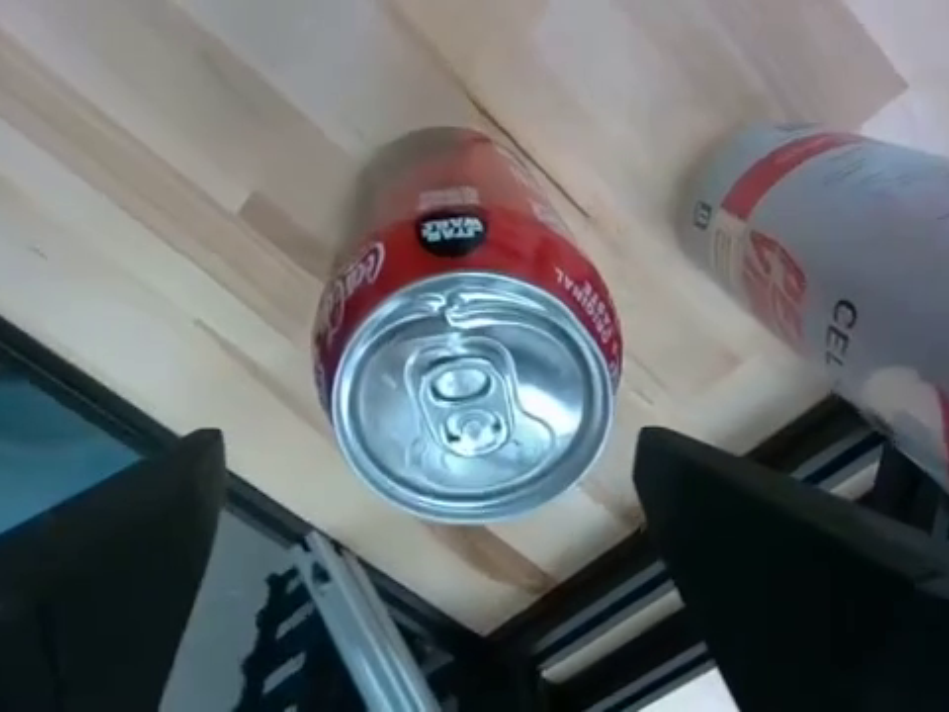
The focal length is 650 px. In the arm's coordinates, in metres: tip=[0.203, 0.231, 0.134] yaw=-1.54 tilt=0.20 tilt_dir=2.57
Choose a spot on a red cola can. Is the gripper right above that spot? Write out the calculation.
Red cola can: at (469, 327)
Spot straight below the gripper: (448, 415)
Offset right in the image ≈ 0.004 m
Offset up in the image ≈ 0.017 m
Image right, in the arm's axes = (cos(yaw), sin(yaw)) = (cos(-1.54), sin(-1.54)) = (0.031, -1.000)
Image up, in the arm's axes = (-sin(yaw), cos(yaw)) = (1.000, 0.031)
Move = offset right · image right + offset up · image up = 0.004 · (0.031, -1.000) + 0.017 · (1.000, 0.031) = (0.017, -0.003) m
Target = tip + move = (0.203, 0.231) + (0.017, -0.003) = (0.220, 0.228) m
Distance to move = √(0.017² + (-0.003)²) = 0.017 m
Lined up (within 0.02 m)? 0.017 < 0.02, so yes
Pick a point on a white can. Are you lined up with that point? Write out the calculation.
White can: at (851, 230)
Spot straight below the gripper: (448, 415)
Offset right in the image ≈ 0.085 m
Offset up in the image ≈ 0.024 m
Image right, in the arm's axes = (cos(yaw), sin(yaw)) = (cos(-1.54), sin(-1.54)) = (0.031, -1.000)
Image up, in the arm's axes = (-sin(yaw), cos(yaw)) = (1.000, 0.031)
Move = offset right · image right + offset up · image up = 0.085 · (0.031, -1.000) + 0.024 · (1.000, 0.031) = (0.027, -0.084) m
Target = tip + move = (0.203, 0.231) + (0.027, -0.084) = (0.230, 0.147) m
Distance to move = √(0.027² + (-0.084)²) = 0.088 m
Lined up (within 0.02 m)? 0.088 ≥ 0.02, so no
